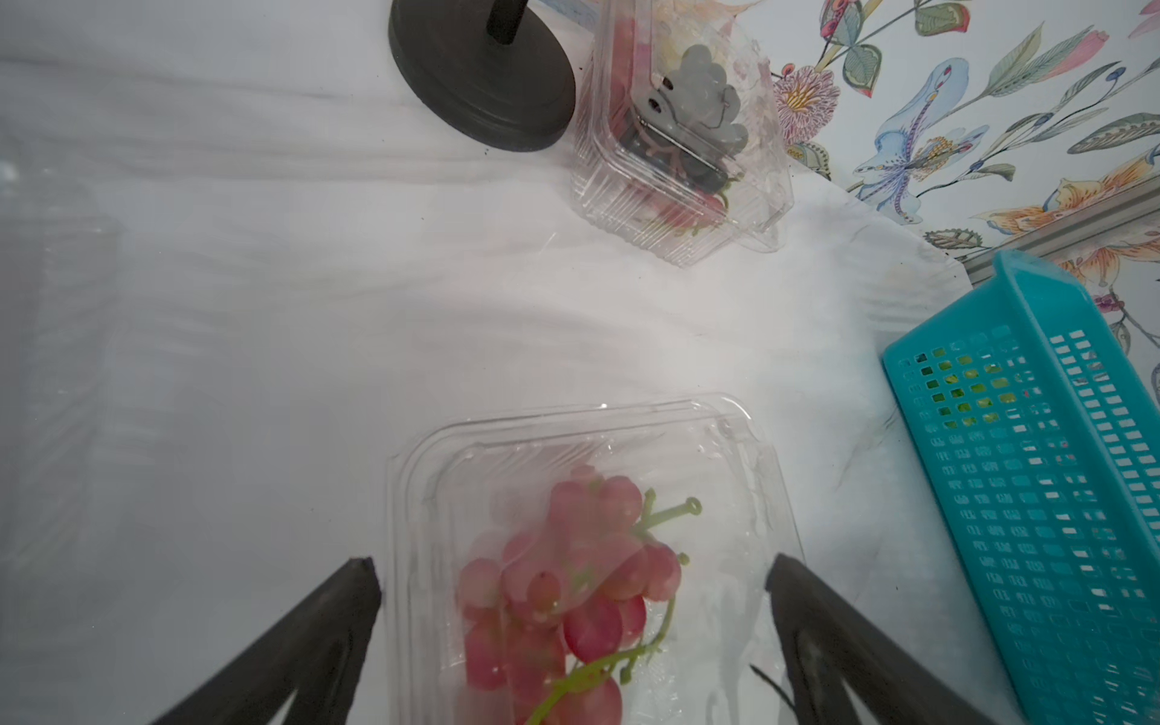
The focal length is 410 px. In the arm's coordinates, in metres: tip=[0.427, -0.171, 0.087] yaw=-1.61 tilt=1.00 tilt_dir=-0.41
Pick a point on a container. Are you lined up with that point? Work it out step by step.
Container: pixel (683, 164)
Spot straight below the gripper: (479, 571)
Offset right in the picture ≈ 0.067 m
Offset up in the picture ≈ 0.172 m
Picture right, in the arm's axes = (cos(yaw), sin(yaw)) = (cos(-1.61), sin(-1.61)) = (-0.039, -0.999)
Picture up, in the arm's axes = (-sin(yaw), cos(yaw)) = (0.999, -0.039)
Move = offset right × picture right + offset up × picture up = 0.067 × (-0.039, -0.999) + 0.172 × (0.999, -0.039) = (0.169, -0.074) m
Goal = tip + move = (0.427, -0.171) + (0.169, -0.074) = (0.596, -0.245) m
Distance to move = √(0.169² + (-0.074)²) = 0.184 m
Lined up (within 0.02 m)? 0.184 ≥ 0.02, so no
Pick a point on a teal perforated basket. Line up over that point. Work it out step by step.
Teal perforated basket: pixel (1024, 401)
Spot straight below the gripper: (479, 571)
Offset right in the picture ≈ 0.345 m
Offset up in the picture ≈ 0.092 m
Picture right, in the arm's axes = (cos(yaw), sin(yaw)) = (cos(-1.61), sin(-1.61)) = (-0.039, -0.999)
Picture up, in the arm's axes = (-sin(yaw), cos(yaw)) = (0.999, -0.039)
Move = offset right × picture right + offset up × picture up = 0.345 × (-0.039, -0.999) + 0.092 × (0.999, -0.039) = (0.078, -0.348) m
Goal = tip + move = (0.427, -0.171) + (0.078, -0.348) = (0.505, -0.519) m
Distance to move = √(0.078² + (-0.348)²) = 0.357 m
Lined up already (within 0.02 m)? 0.357 ≥ 0.02, so no
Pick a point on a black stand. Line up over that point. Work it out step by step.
Black stand: pixel (481, 58)
Spot straight below the gripper: (479, 571)
Offset right in the picture ≈ -0.029 m
Offset up in the picture ≈ 0.237 m
Picture right, in the arm's axes = (cos(yaw), sin(yaw)) = (cos(-1.61), sin(-1.61)) = (-0.039, -0.999)
Picture up, in the arm's axes = (-sin(yaw), cos(yaw)) = (0.999, -0.039)
Move = offset right × picture right + offset up × picture up = -0.029 × (-0.039, -0.999) + 0.237 × (0.999, -0.039) = (0.238, 0.020) m
Goal = tip + move = (0.427, -0.171) + (0.238, 0.020) = (0.665, -0.151) m
Distance to move = √(0.238² + 0.020²) = 0.239 m
Lined up already (within 0.02 m)? 0.239 ≥ 0.02, so no
